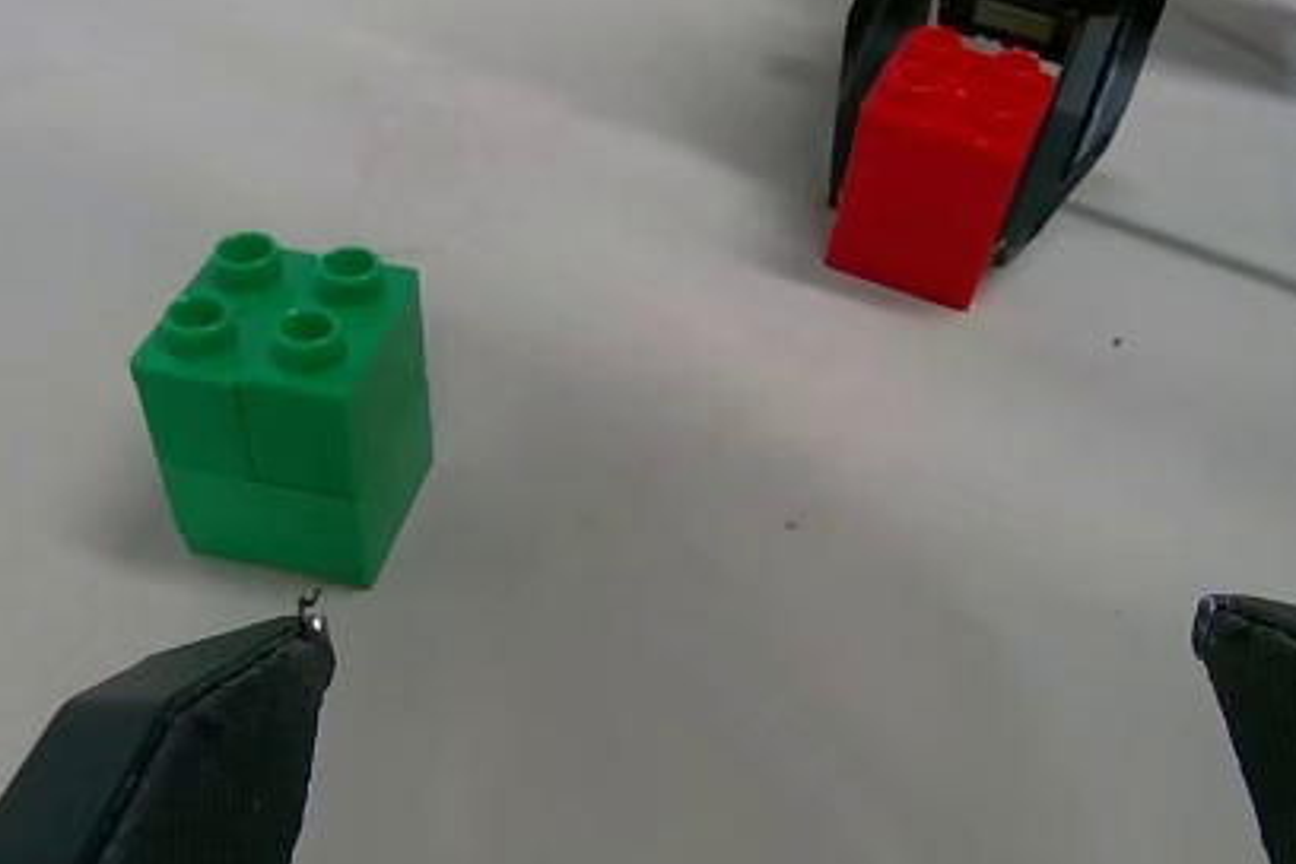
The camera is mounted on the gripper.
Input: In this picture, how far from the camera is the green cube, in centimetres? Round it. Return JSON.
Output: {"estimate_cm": 16}
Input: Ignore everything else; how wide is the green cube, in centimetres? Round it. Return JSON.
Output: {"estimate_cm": 4}
